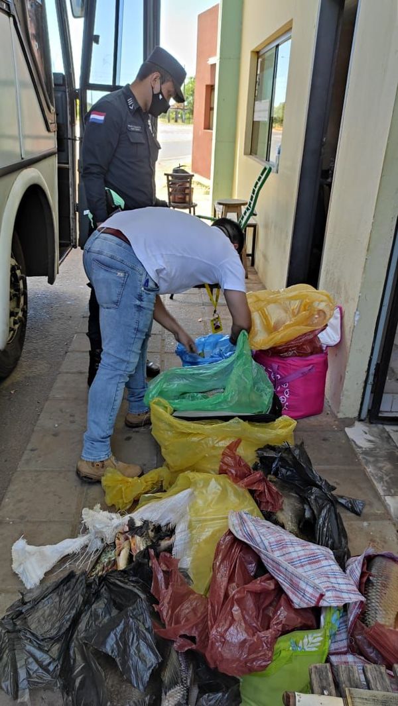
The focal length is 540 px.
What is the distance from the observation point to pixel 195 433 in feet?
7.98

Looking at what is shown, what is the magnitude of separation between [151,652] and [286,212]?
4.09 m

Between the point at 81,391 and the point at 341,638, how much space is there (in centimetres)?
232

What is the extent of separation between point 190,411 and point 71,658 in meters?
1.20

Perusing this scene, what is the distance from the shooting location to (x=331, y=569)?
5.65ft

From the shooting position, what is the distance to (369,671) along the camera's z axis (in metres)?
1.46

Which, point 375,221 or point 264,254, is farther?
point 264,254

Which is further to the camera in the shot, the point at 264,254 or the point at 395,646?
the point at 264,254

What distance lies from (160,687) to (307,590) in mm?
514

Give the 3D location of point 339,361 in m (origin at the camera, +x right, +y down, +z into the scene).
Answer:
(0.86, 0.05, 3.31)

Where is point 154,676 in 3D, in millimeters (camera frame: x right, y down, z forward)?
(-131, 950, 1587)

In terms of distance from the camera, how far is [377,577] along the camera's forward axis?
1.86 metres

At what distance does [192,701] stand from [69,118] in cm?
443

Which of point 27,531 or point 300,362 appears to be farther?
point 300,362

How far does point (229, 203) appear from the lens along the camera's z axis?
260 inches

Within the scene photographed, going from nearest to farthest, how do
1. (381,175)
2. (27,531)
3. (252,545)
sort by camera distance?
(252,545)
(27,531)
(381,175)

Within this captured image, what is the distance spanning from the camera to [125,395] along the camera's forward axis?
3.50m

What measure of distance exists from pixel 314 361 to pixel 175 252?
123 cm

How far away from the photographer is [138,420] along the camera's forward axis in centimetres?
316

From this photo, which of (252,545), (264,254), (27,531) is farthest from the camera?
(264,254)

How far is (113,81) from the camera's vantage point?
462 cm

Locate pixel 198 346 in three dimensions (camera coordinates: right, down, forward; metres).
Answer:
(-0.01, -0.04, 3.27)

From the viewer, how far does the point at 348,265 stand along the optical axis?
321 cm
